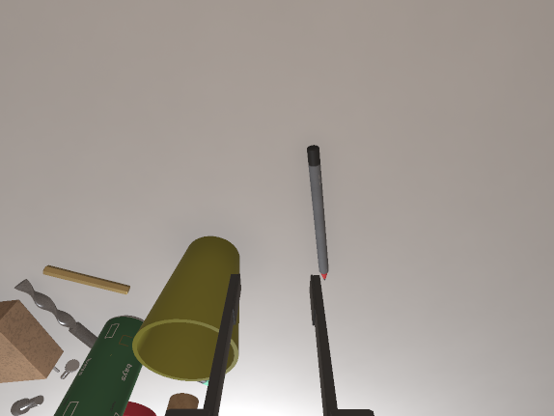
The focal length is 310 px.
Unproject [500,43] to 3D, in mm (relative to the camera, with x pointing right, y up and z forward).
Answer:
(146, 107, 197)

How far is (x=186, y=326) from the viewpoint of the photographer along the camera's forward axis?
0.869 feet

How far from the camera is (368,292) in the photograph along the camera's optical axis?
12.77 inches

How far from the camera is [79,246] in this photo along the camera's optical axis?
0.296 metres

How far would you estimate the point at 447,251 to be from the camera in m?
0.292

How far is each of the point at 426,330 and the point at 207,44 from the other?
0.364m

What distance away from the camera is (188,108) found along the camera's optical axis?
0.737ft

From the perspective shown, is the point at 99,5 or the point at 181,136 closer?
the point at 99,5

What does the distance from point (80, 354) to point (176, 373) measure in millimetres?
228

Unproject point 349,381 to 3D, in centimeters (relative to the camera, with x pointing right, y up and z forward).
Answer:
(9.8, -23.2, 41.7)

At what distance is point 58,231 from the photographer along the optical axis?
28.7 cm

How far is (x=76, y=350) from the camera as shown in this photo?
38.5cm

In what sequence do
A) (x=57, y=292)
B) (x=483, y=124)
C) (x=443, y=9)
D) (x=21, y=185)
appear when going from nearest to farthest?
(x=443, y=9) < (x=483, y=124) < (x=21, y=185) < (x=57, y=292)

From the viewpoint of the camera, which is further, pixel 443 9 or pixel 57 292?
pixel 57 292

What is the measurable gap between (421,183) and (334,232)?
0.084 metres

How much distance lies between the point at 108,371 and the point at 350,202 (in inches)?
10.55

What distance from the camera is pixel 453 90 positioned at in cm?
21.3
